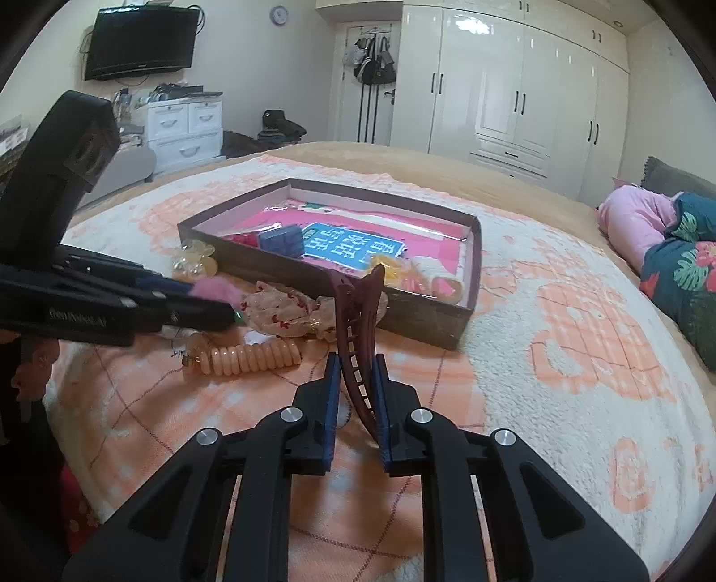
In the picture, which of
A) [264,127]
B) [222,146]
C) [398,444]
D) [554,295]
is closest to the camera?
[398,444]

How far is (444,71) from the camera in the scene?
184.2cm

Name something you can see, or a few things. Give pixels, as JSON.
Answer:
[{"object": "peach spiral hair tie", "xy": [251, 358]}]

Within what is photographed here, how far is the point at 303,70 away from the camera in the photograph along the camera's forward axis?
2.180m

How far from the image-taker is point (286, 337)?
0.161 metres

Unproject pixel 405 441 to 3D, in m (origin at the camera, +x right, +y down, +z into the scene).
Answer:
(0.015, 0.043, 0.071)

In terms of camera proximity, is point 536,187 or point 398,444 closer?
point 398,444

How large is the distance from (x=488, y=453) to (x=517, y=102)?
2.844 m

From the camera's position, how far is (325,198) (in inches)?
16.17

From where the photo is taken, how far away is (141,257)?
251 millimetres

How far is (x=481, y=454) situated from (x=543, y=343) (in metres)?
0.179

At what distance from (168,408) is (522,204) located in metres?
0.902

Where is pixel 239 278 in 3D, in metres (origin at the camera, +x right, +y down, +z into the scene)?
(-0.108, -0.015, 0.241)

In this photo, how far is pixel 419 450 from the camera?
68 millimetres

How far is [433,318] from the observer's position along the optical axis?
0.595ft

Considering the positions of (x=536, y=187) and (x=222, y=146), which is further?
(x=222, y=146)

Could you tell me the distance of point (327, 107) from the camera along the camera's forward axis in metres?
2.881

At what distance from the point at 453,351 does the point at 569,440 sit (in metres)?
0.109
